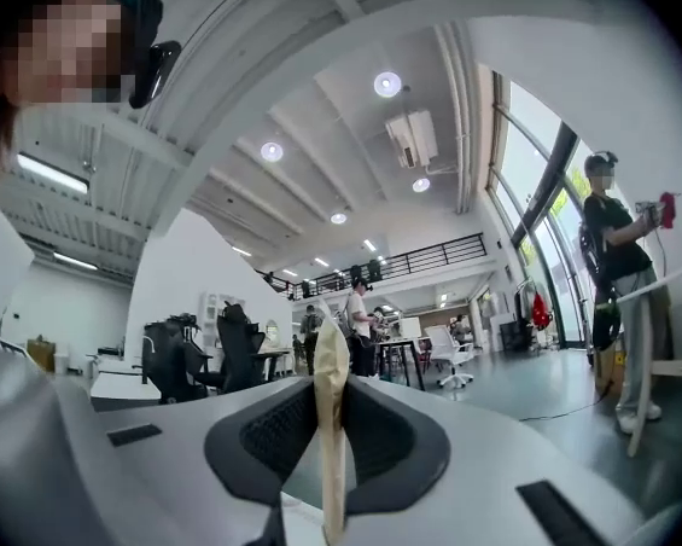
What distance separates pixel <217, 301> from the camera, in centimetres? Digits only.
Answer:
335.7
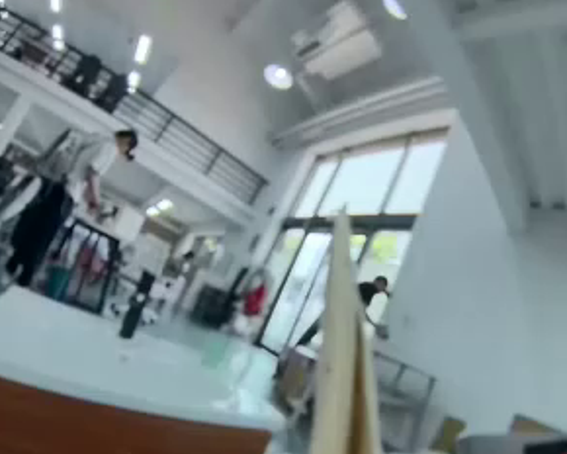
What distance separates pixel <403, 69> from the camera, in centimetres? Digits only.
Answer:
499.5
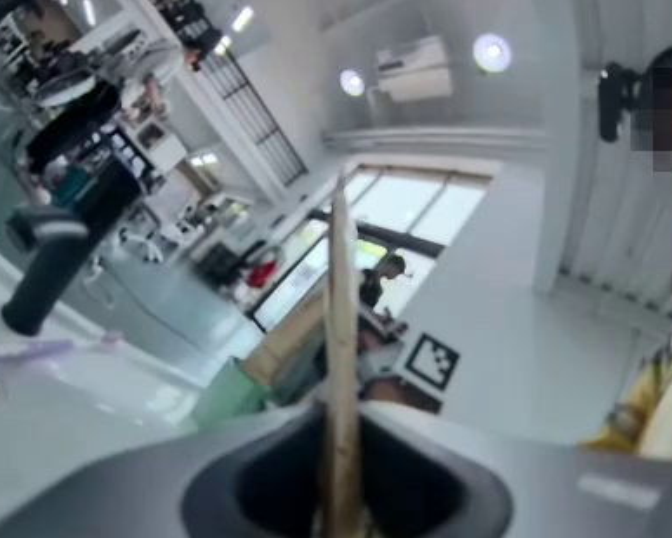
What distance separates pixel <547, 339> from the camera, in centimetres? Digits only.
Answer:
192.1
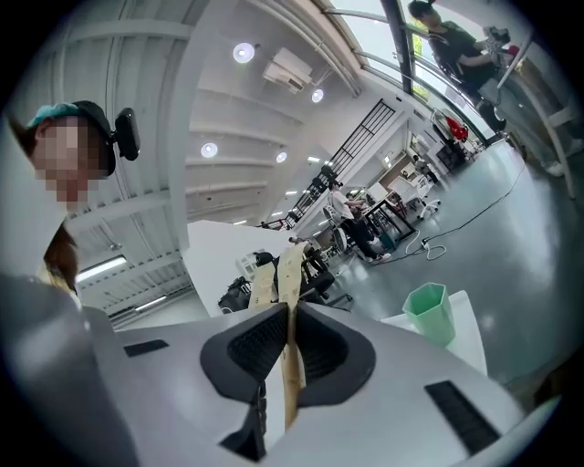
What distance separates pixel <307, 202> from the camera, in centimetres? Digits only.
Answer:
768.3
